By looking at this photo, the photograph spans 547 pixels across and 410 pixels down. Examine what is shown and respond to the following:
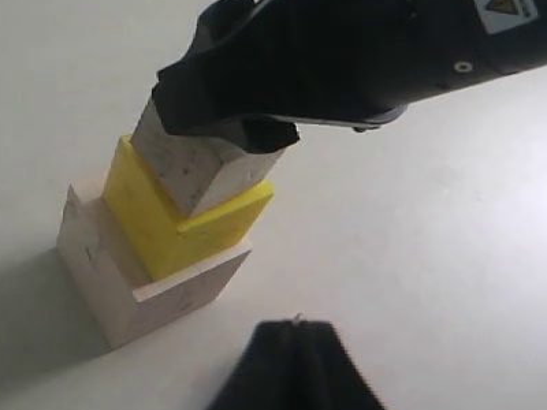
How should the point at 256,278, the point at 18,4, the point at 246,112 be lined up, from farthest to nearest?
the point at 18,4 → the point at 256,278 → the point at 246,112

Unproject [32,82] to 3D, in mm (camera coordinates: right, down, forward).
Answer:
(-179, -91, 506)

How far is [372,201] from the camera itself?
56.3cm

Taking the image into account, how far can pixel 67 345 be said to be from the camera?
417 millimetres

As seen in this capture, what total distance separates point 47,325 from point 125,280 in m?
0.08

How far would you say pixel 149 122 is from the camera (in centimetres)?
31.6

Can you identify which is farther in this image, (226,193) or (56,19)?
(56,19)

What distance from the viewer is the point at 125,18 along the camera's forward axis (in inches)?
22.53

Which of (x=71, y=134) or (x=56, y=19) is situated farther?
(x=56, y=19)

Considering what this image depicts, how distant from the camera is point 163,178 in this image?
329mm

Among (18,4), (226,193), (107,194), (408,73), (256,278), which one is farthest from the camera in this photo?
(18,4)

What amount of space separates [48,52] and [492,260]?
401mm

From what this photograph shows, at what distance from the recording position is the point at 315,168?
1.835 ft

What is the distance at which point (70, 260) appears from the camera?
0.43 meters

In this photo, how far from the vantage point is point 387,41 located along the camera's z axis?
209 millimetres

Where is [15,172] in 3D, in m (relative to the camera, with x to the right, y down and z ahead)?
(-0.174, -0.022, 0.464)

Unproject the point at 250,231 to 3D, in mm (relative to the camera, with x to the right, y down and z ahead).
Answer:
(-17, 20, 506)

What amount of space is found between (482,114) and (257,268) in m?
0.32

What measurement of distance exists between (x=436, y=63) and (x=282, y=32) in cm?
5.5

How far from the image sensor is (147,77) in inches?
21.54

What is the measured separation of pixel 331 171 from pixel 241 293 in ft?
0.48

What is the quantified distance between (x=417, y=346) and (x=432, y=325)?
0.080ft
